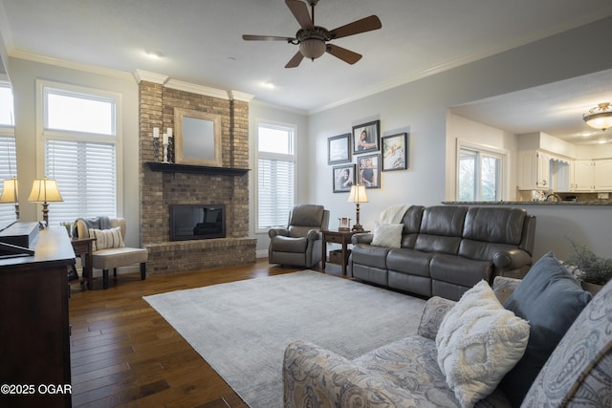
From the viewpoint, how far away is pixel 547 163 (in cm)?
662

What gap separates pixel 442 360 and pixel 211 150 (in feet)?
17.1

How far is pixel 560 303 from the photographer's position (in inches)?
35.3

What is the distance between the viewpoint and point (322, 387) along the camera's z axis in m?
0.98

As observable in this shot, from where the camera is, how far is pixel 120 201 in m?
4.87

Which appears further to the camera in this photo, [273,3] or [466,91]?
[466,91]

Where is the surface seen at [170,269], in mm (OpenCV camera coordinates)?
(-2136, 1042, 4977)

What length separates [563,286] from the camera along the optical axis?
38.2 inches

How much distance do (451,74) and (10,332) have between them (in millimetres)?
5083

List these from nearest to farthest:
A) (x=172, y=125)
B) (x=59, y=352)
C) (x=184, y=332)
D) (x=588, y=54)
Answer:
(x=59, y=352) → (x=184, y=332) → (x=588, y=54) → (x=172, y=125)

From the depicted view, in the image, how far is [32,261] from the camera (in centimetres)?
132

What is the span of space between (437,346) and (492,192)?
5.73 metres

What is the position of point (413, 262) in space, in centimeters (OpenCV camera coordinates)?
(127, 69, 372)

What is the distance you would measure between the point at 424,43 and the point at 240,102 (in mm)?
3345

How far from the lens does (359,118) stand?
5.79 meters

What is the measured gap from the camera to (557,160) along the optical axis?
7.04m

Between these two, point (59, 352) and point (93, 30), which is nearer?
point (59, 352)

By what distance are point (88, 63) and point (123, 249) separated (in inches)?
107

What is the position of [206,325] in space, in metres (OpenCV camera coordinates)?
(-0.91, 1.11, 2.87)

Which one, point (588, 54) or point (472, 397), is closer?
point (472, 397)

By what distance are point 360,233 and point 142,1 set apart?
395 centimetres

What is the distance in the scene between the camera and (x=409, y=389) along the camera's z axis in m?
1.12

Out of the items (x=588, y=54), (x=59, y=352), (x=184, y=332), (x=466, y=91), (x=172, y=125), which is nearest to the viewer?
(x=59, y=352)
